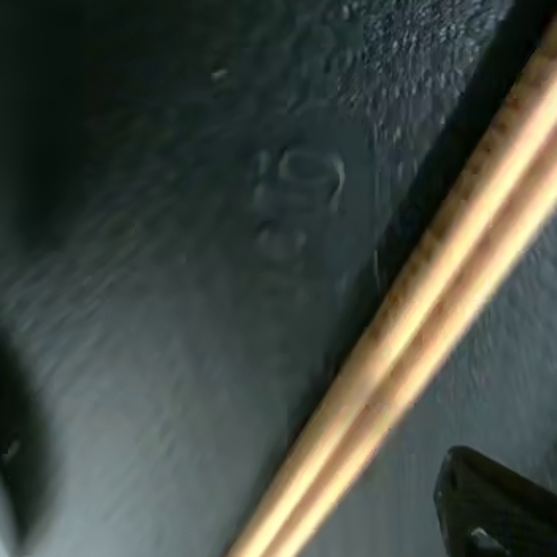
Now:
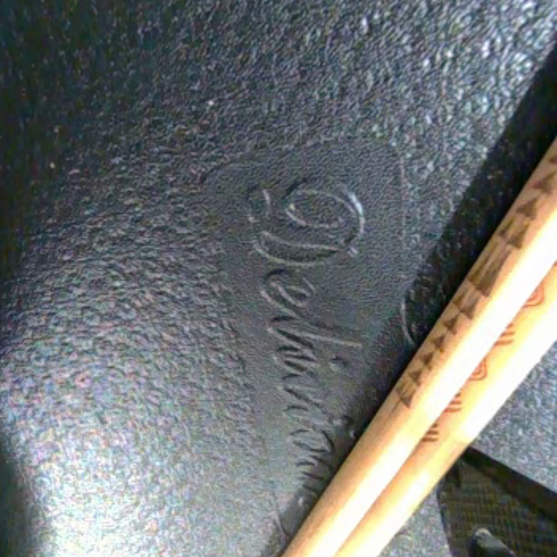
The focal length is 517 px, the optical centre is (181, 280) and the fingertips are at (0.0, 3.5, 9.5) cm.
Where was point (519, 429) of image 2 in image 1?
[474, 370]
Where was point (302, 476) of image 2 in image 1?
[288, 412]
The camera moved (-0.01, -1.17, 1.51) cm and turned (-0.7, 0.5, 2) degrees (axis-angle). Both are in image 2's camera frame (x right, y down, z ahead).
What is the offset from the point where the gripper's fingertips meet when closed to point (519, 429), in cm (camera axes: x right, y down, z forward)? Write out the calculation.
In image 1: (474, 370)
Lens distortion: small
Without the rotation = (474, 370) rotated by (0.7, -0.5, -2) degrees = (470, 353)
Parallax in y = 353 - 429 = -76 px
Pixels from centre = 353 - 280 = 73 px
Depth = (focal length * move down - pixels from centre * move ahead) / parallax = (517 * (-1.17) - 73 * 1.51) / (-76) = (-604.89 - 110.23) / (-76) = -715.12 / (-76) = 9.4 cm
Right of the camera = (x - centre x) * depth / focal length = (519 - 181) * 9.4 / 517 = 6.1 cm
Down from the camera = (y - centre y) * depth / focal length = (429 - 280) * 9.4 / 517 = 2.7 cm
Offset = (right, down, depth) - fingertips = (6.1, 2.7, 9.4) - (0.0, 3.5, 9.5) = (6.1, -0.8, -0.1) cm
Between the fingers? no
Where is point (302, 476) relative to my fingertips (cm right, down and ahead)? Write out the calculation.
In image 1: (288, 412)
Lens distortion: small
Without the rotation = (288, 412) rotated by (0.7, -0.5, -2) degrees = (287, 401)
Parallax in y = 401 - 476 = -75 px
Pixels from centre = 401 - 280 = 121 px
Depth = (focal length * move down - pixels from centre * move ahead) / parallax = (517 * (-1.17) - 121 * 1.51) / (-75) = (-604.89 - 182.71) / (-75) = -787.6 / (-75) = 10.5 cm
Right of the camera = (x - centre x) * depth / focal length = (302 - 181) * 10.5 / 517 = 2.5 cm
Down from the camera = (y - centre y) * depth / focal length = (476 - 280) * 10.5 / 517 = 4.0 cm
Offset = (right, down, depth) - fingertips = (2.5, 4.0, 10.5) - (0.0, 3.5, 9.5) = (2.5, 0.5, 1.0) cm
Between the fingers? maybe
